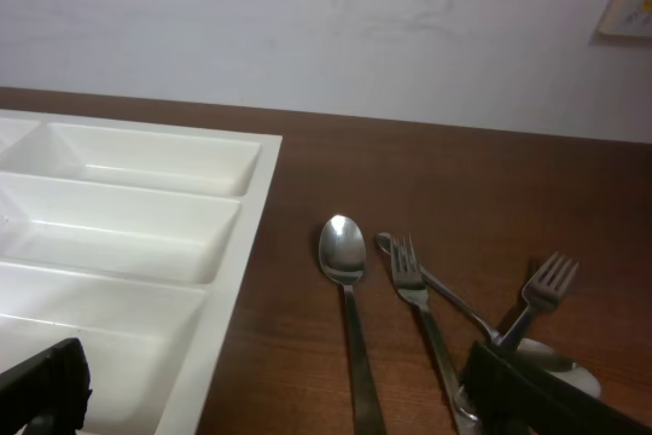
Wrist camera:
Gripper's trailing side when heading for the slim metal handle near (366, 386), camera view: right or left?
left

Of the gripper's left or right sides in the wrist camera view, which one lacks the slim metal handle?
left

